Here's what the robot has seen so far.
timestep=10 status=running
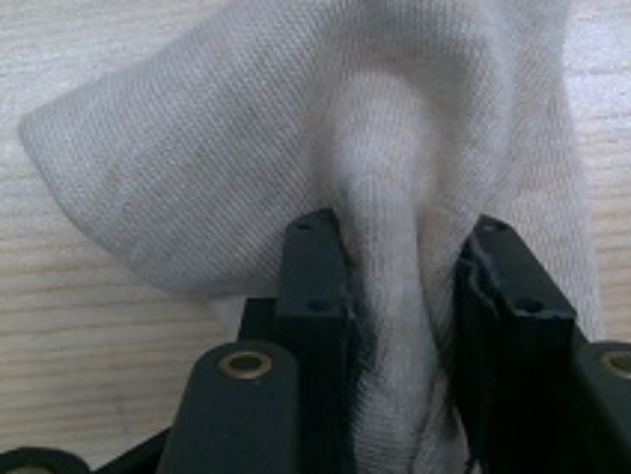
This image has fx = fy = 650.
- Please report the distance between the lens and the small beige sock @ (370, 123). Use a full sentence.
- The picture puts the small beige sock @ (370, 123) at a depth of 9.6 centimeters.
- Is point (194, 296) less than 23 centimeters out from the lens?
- yes
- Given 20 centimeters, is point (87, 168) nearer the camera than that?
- yes
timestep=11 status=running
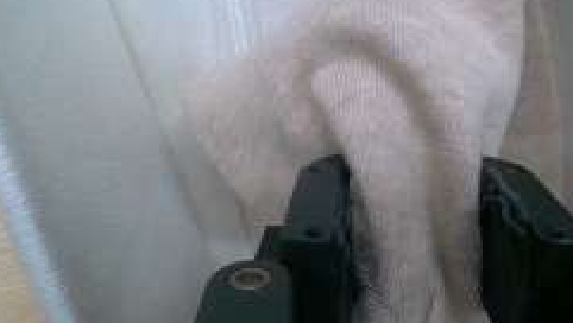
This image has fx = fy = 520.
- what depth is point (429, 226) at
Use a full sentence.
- Relative to the camera, point (429, 226) sits at a depth of 10.1 centimeters.
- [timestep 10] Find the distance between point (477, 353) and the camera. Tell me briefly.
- Along the camera's viewing axis, point (477, 353) is 8.7 centimeters out.
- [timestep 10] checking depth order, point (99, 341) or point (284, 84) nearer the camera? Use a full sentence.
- Measured from the camera, the closer of point (99, 341) and point (284, 84) is point (284, 84).
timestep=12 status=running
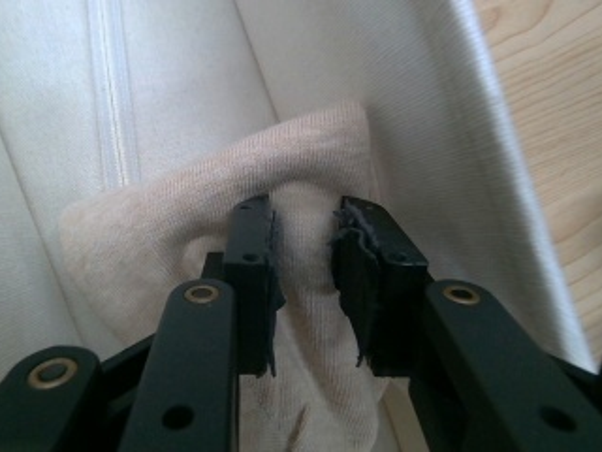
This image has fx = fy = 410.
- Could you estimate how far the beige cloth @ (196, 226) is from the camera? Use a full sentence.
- From where the picture was taken, the beige cloth @ (196, 226) is about 10.4 centimeters away.
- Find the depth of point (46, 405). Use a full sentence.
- The distance from the camera to point (46, 405) comes out to 4.9 centimeters.
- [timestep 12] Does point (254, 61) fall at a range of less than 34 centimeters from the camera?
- yes
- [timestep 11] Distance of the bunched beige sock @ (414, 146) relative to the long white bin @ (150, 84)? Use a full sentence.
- The vector from the long white bin @ (150, 84) to the bunched beige sock @ (414, 146) has a length of 9.6 centimeters.
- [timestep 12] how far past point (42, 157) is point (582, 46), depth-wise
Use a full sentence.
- Taking point (42, 157) as the reference, point (582, 46) is farther away by 8.5 centimeters.
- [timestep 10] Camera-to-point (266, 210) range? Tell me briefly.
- Point (266, 210) has a depth from the camera of 9.9 centimeters.
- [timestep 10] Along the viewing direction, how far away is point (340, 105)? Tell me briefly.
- Point (340, 105) sits 9.7 centimeters from the camera.
